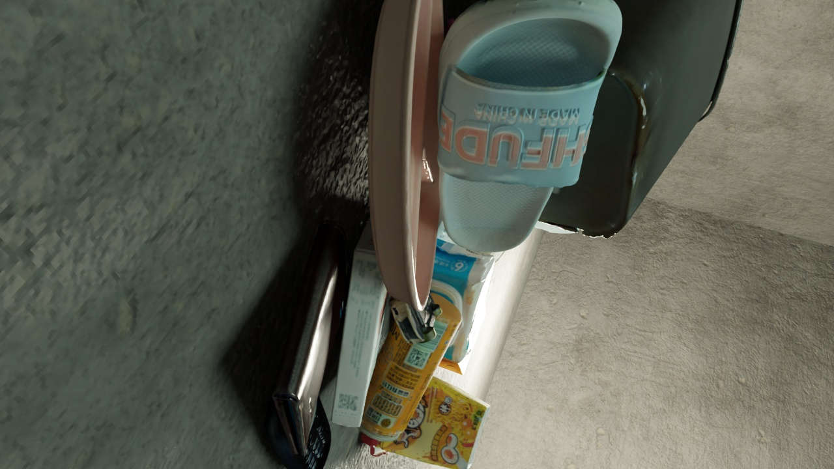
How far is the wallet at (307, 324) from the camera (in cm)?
38.1
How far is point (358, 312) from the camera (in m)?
0.468
